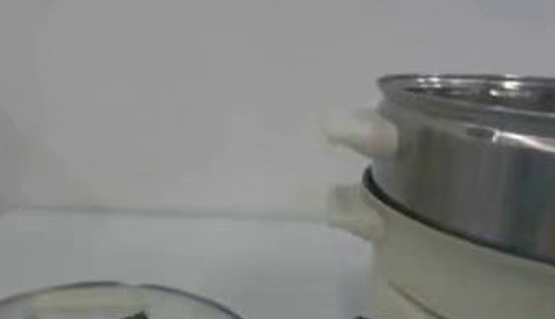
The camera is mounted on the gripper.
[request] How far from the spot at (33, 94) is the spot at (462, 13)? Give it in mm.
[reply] 541 millimeters
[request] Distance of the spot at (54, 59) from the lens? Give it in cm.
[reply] 66 centimeters
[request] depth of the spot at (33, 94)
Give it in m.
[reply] 0.67 meters
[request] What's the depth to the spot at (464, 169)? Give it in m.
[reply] 0.30 meters
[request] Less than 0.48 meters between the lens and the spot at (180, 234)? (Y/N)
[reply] N
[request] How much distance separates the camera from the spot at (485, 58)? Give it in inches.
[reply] 27 inches
